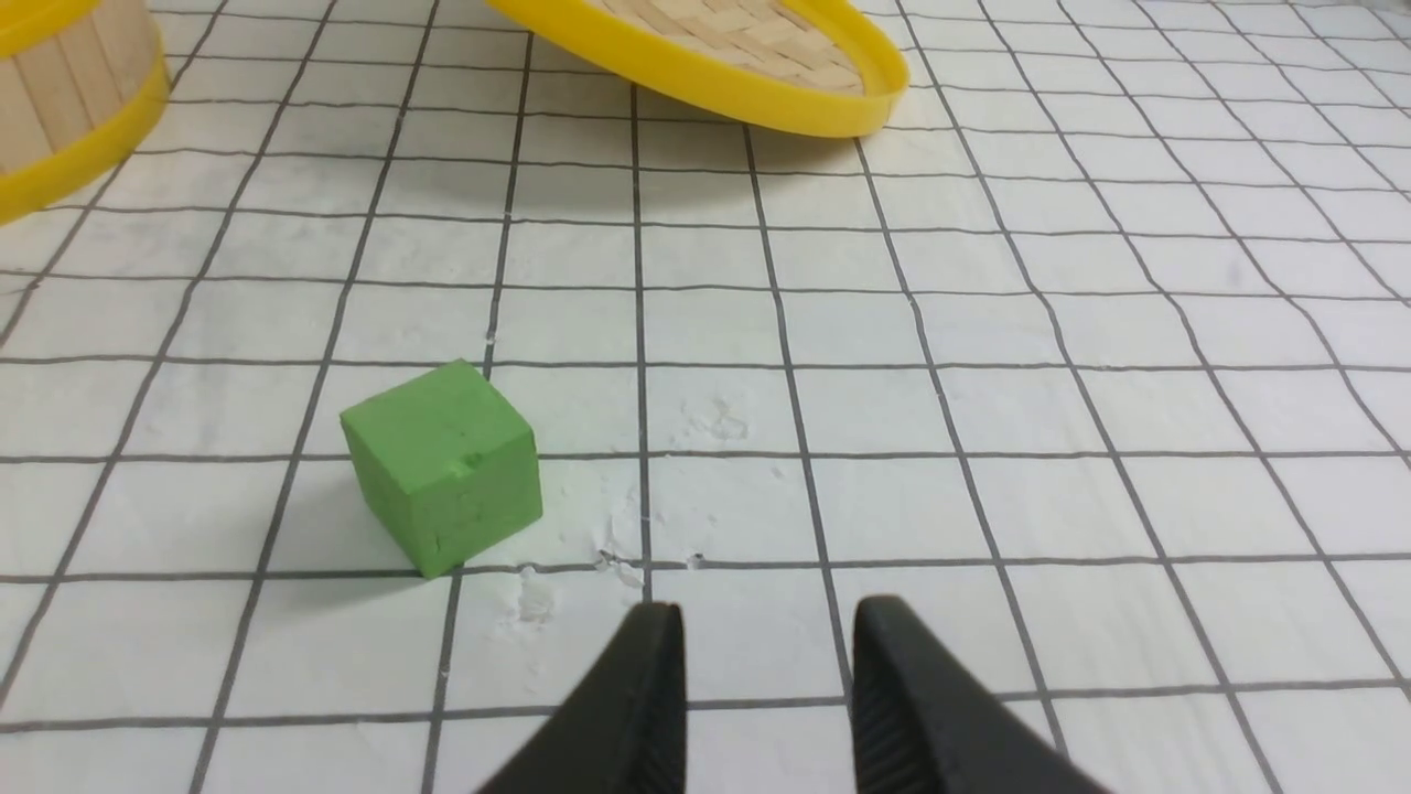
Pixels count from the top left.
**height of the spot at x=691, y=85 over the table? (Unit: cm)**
It's 4.7 cm up.

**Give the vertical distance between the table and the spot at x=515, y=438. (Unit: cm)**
It's 3.4 cm up.

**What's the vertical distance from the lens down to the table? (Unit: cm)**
It's 21.0 cm up.

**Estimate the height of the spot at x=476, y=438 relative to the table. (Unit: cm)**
Its height is 3.4 cm.

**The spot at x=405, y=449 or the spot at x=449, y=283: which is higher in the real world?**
It's the spot at x=405, y=449.

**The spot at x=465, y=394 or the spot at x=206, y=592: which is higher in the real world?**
The spot at x=465, y=394 is higher.

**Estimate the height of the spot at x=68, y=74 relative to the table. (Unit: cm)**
Its height is 3.8 cm.

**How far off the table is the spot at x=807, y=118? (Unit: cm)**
It's 2.9 cm up.

